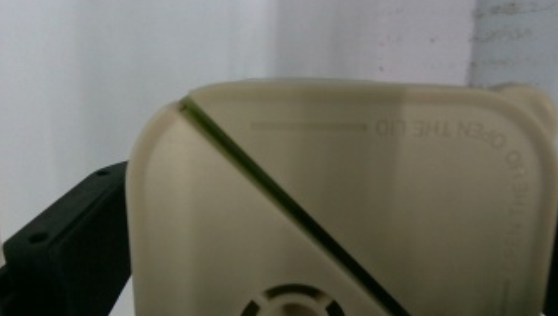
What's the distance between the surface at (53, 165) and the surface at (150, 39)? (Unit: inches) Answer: About 3.3 in
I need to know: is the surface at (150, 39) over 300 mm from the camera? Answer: No
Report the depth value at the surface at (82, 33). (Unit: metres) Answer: About 0.179 m
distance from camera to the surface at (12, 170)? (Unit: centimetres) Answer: About 19.5 cm
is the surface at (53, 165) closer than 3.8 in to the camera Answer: No
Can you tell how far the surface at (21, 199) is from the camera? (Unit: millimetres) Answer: About 196 mm
